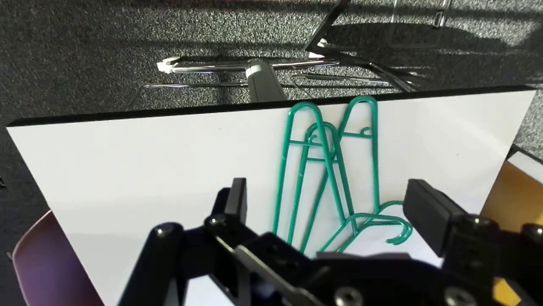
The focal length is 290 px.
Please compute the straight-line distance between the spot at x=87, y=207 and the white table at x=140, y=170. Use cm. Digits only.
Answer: 11.2
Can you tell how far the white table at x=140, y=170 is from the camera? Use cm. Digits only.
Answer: 42.6
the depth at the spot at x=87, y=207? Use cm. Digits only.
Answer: 45.1
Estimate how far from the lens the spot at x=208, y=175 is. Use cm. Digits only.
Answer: 44.4
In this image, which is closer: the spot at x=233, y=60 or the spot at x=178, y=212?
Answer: spot at x=178, y=212
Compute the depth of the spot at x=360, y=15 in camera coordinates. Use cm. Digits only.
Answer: 108.6
